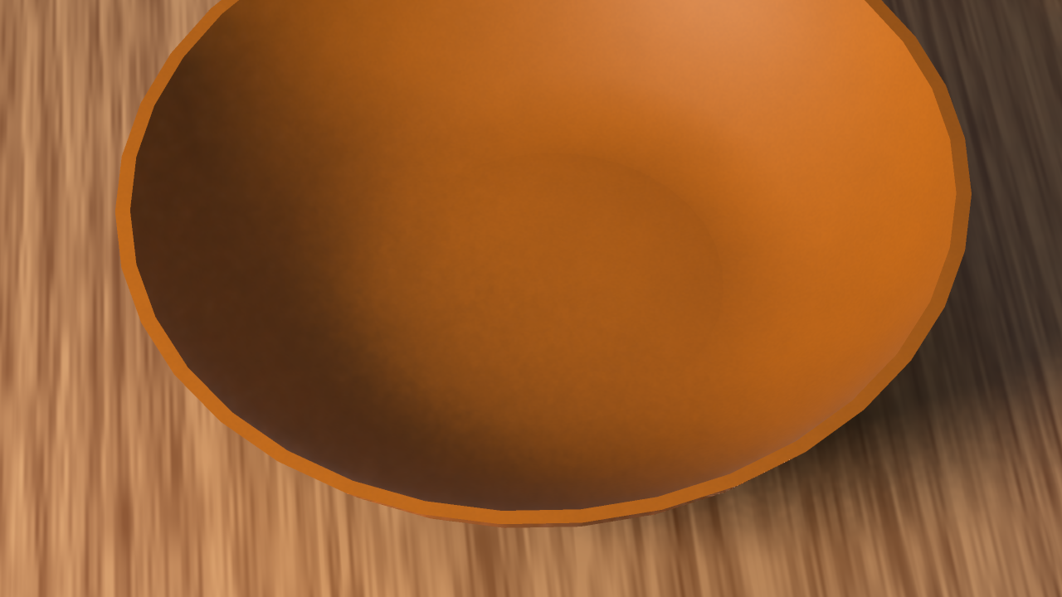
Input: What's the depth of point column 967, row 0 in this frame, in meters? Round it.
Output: 0.68
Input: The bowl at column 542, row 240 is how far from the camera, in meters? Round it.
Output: 0.64
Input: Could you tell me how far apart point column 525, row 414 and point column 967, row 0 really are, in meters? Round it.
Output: 0.16
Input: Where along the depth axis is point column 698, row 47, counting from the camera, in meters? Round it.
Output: 0.66
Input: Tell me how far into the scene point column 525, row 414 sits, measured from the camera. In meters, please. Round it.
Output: 0.61
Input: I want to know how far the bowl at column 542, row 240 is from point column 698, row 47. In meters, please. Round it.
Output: 0.06
